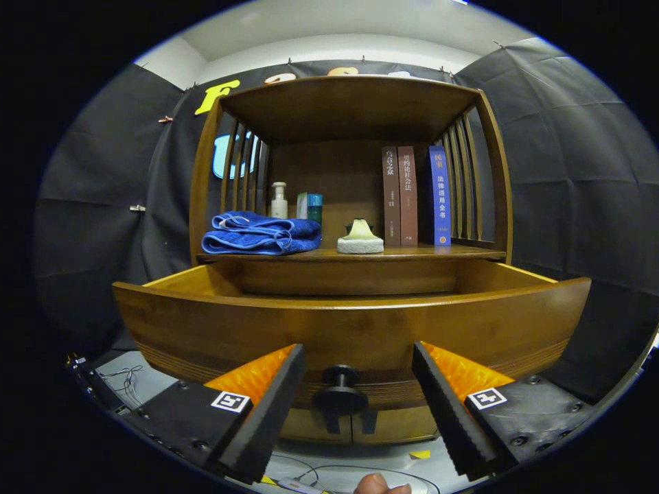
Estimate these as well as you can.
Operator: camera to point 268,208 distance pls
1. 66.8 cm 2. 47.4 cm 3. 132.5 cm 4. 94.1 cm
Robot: 1
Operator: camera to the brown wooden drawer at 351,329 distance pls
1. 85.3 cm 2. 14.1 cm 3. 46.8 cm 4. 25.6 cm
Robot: 2
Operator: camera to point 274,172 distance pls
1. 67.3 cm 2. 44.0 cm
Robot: 1
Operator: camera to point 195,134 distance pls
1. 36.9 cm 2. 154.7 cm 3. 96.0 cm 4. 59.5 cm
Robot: 3
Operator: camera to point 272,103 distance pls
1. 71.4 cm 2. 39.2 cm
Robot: 2
